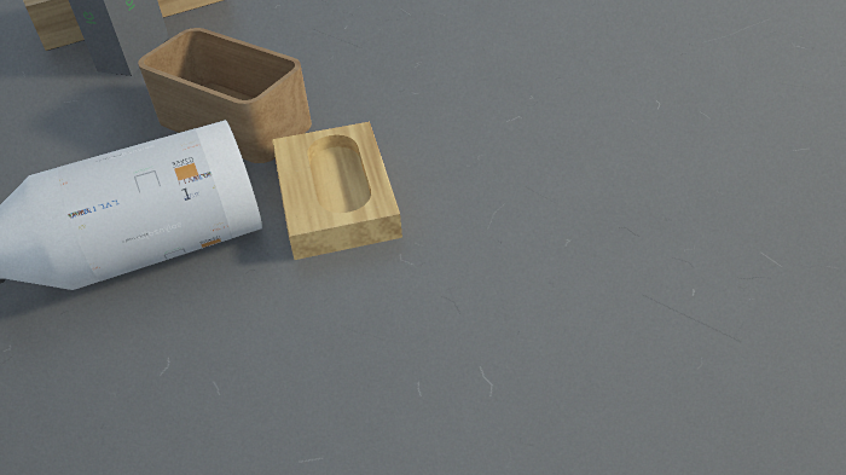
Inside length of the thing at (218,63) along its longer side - 82 mm
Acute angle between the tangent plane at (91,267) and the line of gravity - 7°
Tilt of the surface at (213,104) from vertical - 0°
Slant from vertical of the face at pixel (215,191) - 31°
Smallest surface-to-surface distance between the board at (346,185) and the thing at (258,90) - 4 mm
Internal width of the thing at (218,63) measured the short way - 43 mm
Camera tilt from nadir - 45°
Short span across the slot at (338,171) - 27 mm
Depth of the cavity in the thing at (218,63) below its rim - 37 mm
